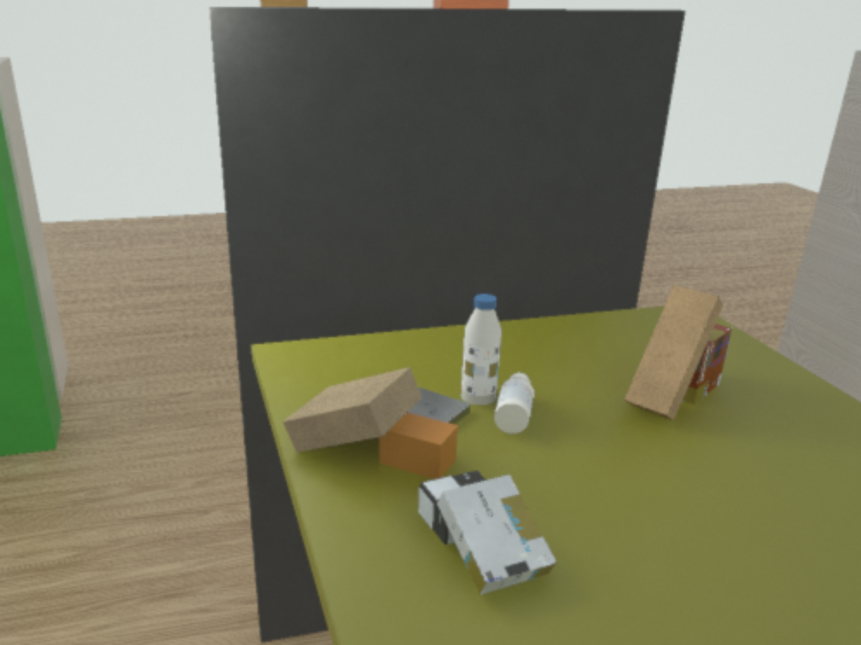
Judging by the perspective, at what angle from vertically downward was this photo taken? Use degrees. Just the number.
68
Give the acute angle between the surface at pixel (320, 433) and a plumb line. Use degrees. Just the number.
0
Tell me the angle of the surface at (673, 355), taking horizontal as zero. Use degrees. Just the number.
55
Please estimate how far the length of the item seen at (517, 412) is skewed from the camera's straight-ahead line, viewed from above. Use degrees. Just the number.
10
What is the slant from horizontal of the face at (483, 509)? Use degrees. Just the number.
25
